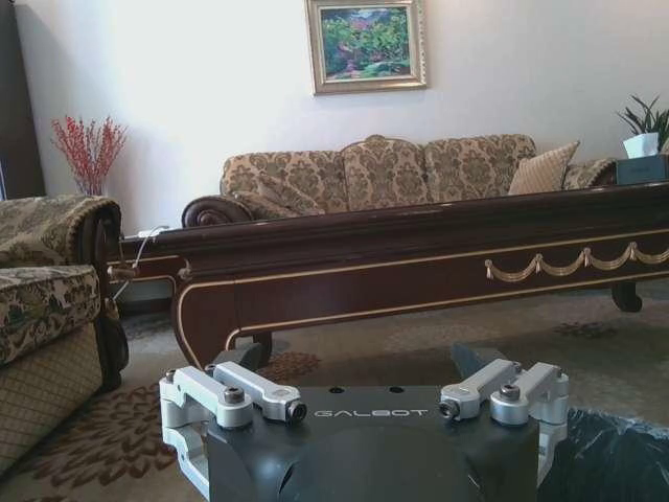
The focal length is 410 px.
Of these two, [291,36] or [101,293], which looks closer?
[101,293]

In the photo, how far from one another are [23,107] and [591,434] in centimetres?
318.3

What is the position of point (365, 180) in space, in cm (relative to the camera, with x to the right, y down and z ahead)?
(17.8, -48.0, 257.6)

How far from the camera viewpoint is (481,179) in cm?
261.8

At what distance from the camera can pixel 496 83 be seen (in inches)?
116.65

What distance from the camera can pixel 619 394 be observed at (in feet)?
3.31

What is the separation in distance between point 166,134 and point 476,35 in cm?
226.6

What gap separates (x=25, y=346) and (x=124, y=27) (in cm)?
251.6

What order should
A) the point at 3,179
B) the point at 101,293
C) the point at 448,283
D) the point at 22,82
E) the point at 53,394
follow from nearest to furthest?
the point at 448,283
the point at 53,394
the point at 101,293
the point at 3,179
the point at 22,82

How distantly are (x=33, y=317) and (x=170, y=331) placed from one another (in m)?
1.31

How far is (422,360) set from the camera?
4.548 ft

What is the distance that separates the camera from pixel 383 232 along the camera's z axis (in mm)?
784

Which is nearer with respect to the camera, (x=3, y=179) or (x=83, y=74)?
(x=3, y=179)

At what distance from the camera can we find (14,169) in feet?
7.64

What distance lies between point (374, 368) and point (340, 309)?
62.7 cm

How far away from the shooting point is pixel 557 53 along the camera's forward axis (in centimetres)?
300.8

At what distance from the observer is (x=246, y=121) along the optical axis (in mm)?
2760

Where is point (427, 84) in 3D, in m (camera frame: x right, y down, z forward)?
(0.635, -1.220, 2.889)

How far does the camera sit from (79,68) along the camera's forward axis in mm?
2602

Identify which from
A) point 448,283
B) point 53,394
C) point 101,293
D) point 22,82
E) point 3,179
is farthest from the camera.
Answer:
point 22,82

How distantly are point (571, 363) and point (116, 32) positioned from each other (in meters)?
3.08

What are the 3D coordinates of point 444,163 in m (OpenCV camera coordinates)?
(0.688, -0.596, 2.621)

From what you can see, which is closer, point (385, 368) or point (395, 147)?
point (385, 368)
